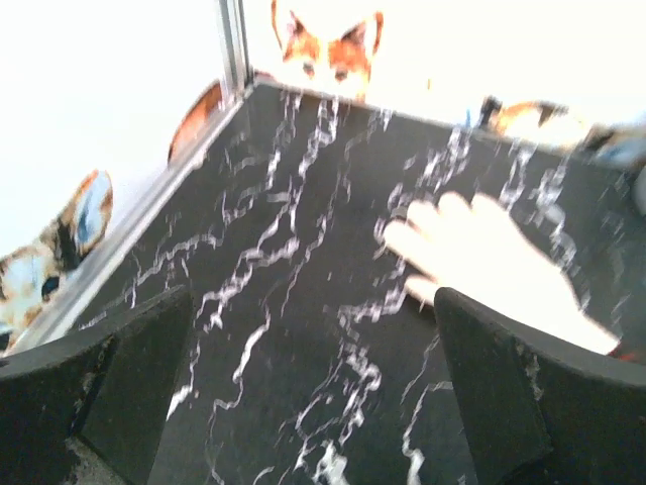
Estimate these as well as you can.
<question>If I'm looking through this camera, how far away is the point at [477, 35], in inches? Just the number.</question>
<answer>17.3</answer>
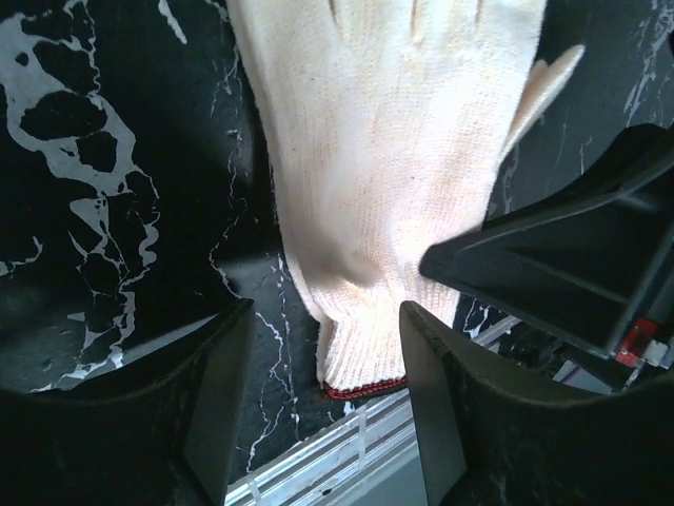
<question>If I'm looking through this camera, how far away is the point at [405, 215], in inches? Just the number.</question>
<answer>6.5</answer>
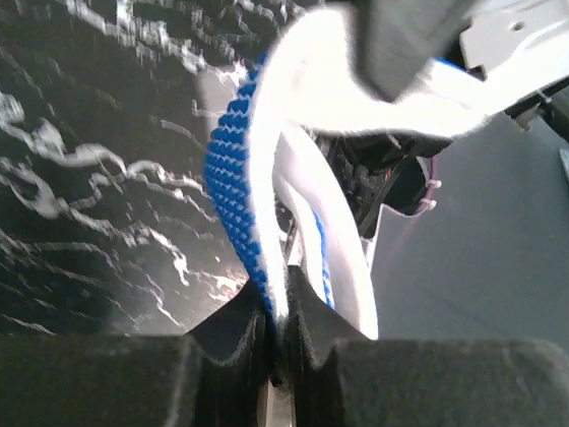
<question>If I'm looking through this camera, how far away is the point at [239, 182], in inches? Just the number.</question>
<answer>3.9</answer>
